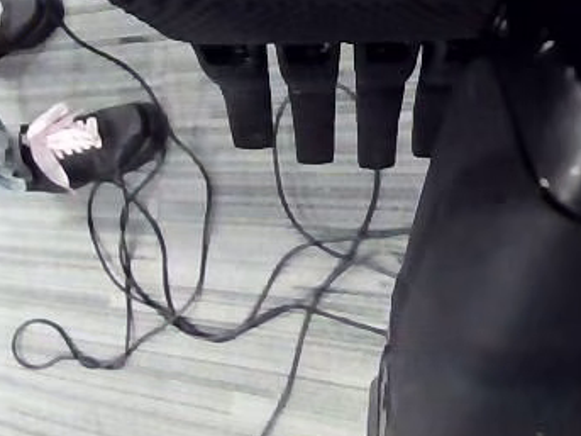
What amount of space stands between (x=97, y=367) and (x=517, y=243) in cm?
92.4

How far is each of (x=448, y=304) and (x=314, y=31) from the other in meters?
0.044

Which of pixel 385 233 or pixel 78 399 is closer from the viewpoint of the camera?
pixel 385 233

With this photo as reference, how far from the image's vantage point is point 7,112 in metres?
1.012

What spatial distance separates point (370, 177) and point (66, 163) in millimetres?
438

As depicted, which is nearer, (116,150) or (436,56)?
(436,56)

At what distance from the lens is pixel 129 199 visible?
2.823ft

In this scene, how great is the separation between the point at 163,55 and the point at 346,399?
1.901ft

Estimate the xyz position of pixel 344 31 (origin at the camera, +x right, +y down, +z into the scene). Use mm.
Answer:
(8, -27, 74)

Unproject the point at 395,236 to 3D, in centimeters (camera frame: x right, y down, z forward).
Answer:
(13.4, 2.4, 64.1)

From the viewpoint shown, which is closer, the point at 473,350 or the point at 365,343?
the point at 473,350

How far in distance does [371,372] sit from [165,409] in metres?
0.342

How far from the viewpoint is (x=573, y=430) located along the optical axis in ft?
0.225

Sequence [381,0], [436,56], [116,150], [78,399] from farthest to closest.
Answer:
[78,399], [116,150], [436,56], [381,0]

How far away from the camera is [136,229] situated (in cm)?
85.1

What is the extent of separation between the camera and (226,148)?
770 mm

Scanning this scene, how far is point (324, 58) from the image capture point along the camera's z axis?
118 mm

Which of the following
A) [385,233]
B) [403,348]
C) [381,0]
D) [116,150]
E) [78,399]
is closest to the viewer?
[381,0]

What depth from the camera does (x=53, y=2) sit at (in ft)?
3.070

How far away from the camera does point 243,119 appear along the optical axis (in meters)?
0.143

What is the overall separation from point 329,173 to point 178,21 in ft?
2.031

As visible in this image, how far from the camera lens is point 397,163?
0.641 meters

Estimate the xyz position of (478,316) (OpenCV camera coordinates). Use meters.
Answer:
(0.024, 0.013, 0.063)
